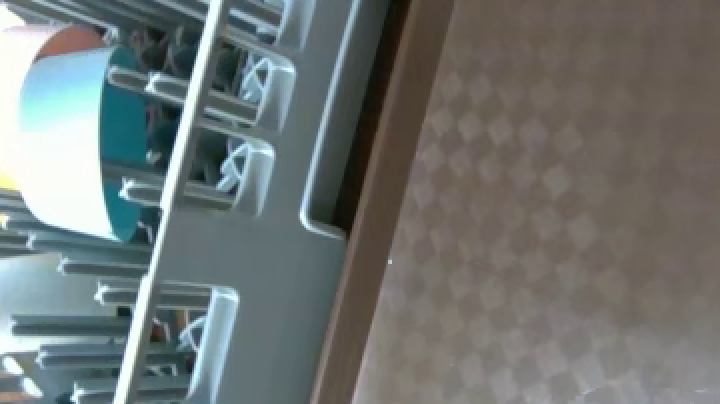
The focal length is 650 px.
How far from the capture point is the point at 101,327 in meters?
0.446

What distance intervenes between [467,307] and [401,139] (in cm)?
9.3

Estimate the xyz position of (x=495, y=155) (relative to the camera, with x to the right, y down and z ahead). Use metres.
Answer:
(0.061, -0.021, 0.286)

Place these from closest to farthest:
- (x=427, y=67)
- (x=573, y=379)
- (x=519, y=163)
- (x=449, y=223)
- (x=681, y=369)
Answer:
(x=681, y=369), (x=573, y=379), (x=519, y=163), (x=449, y=223), (x=427, y=67)

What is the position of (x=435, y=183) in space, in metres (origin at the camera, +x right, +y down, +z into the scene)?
(0.037, -0.009, 0.309)

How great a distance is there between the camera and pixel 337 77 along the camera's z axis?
32.4cm

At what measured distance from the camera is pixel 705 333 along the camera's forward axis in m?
0.208

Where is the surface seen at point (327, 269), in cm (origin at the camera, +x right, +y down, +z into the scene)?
(-1.6, 3.5, 34.1)

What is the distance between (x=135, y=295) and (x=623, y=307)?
0.238m

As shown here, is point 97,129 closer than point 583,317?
No

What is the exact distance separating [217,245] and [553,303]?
0.495 ft

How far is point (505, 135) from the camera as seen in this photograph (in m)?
0.284

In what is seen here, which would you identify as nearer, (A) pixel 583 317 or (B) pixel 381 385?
(A) pixel 583 317

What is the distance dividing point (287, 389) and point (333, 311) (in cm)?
4.7

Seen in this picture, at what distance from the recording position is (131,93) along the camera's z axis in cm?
39.8

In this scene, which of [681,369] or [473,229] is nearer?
[681,369]

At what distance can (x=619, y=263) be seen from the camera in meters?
0.235

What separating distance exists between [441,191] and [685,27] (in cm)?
12.7

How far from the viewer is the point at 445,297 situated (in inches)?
11.57

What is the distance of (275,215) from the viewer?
0.318 m

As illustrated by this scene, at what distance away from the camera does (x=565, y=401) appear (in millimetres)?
242

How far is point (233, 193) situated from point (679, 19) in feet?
0.681

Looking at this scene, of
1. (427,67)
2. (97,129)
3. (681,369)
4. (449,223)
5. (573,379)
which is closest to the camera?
(681,369)
